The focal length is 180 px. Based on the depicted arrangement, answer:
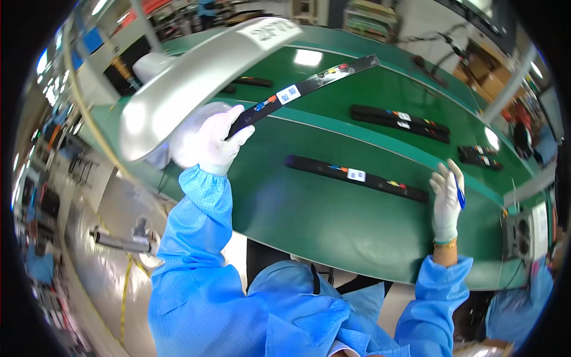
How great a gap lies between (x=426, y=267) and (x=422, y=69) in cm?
83.3

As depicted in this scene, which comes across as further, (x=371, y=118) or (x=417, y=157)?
(x=371, y=118)

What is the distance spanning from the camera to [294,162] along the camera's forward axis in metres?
0.387

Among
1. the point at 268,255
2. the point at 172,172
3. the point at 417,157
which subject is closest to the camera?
the point at 417,157

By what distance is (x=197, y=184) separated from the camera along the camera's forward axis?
0.275 meters

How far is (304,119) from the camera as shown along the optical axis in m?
0.440

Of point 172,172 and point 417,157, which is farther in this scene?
point 172,172

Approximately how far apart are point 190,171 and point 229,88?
1.116ft

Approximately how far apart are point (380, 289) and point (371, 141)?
492 millimetres

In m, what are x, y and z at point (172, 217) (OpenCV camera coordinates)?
(-0.229, 0.060, 0.288)

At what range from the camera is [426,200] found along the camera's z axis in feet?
1.113

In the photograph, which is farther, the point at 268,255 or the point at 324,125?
the point at 268,255

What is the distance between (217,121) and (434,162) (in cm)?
50.2

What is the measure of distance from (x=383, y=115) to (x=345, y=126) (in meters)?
0.121

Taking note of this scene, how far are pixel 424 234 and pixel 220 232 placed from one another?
0.449m

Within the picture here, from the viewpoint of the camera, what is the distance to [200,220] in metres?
0.293

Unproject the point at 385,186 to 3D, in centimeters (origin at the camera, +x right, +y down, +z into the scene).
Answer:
(19.9, 0.3, 35.4)

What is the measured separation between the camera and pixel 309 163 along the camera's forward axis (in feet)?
1.260

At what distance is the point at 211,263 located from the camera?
309 mm

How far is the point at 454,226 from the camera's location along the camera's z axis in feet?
0.830

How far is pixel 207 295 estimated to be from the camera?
16.8 cm

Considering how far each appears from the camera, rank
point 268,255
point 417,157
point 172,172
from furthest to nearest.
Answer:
point 268,255 > point 172,172 > point 417,157

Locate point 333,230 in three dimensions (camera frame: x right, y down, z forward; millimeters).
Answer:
(79, 87, 340)
